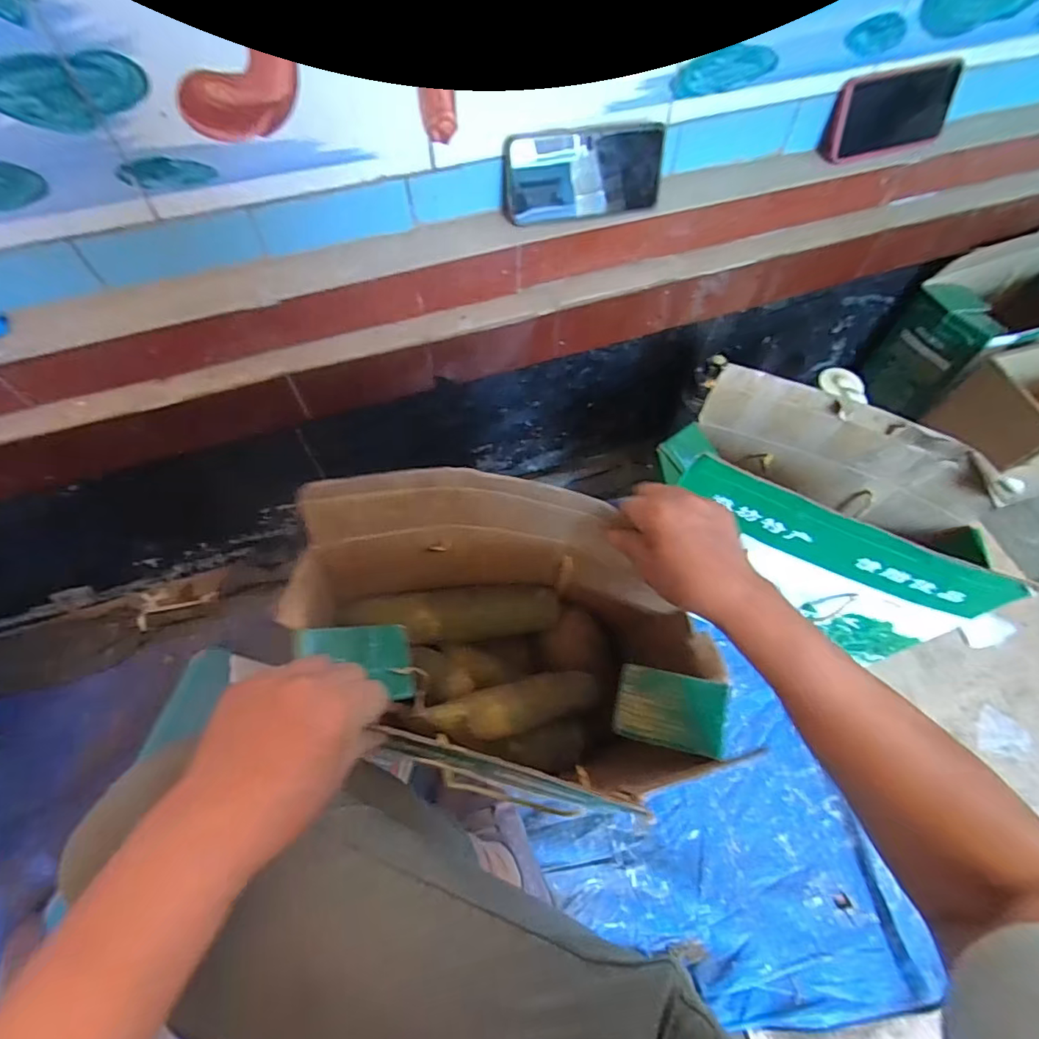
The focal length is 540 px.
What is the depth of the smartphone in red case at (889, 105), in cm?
59.3
